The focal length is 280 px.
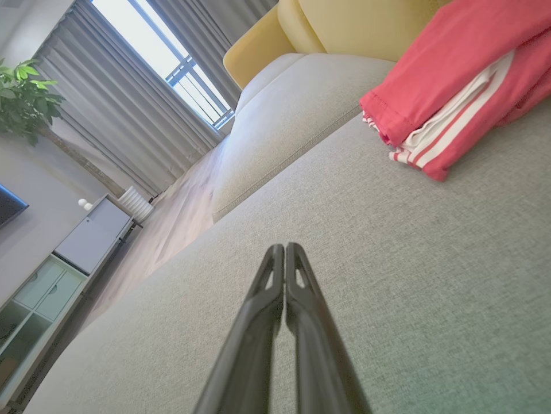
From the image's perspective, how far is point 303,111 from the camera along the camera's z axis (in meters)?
0.664

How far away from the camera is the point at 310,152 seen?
436 millimetres

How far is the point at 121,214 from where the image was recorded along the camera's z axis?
9.648 ft

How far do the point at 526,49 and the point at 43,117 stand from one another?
3.811m

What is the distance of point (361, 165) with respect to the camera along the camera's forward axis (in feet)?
0.944

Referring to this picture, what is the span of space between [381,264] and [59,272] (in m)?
2.562

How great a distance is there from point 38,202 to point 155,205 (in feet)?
3.831

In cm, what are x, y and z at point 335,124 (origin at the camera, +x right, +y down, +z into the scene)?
(12.1, -16.5, 58.1)

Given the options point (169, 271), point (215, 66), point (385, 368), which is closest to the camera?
point (385, 368)

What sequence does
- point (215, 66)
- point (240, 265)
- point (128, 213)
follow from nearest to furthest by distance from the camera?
point (240, 265) → point (128, 213) → point (215, 66)

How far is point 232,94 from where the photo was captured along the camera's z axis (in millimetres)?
3555

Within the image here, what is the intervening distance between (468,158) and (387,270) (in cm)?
10.5

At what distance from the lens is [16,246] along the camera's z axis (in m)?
2.270

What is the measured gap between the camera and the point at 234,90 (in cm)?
353.1

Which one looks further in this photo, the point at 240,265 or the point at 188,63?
the point at 188,63

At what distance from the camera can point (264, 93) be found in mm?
1286

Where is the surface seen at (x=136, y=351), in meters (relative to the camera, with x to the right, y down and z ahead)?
(-0.161, 0.166, 0.315)

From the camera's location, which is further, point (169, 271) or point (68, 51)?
point (68, 51)

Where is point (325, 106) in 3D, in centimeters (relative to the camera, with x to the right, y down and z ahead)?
(10.6, -21.3, 61.5)

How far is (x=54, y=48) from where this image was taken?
10.681 feet

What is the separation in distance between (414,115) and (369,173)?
0.198ft

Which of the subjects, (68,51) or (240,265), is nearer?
(240,265)

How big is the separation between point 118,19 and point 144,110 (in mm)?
961
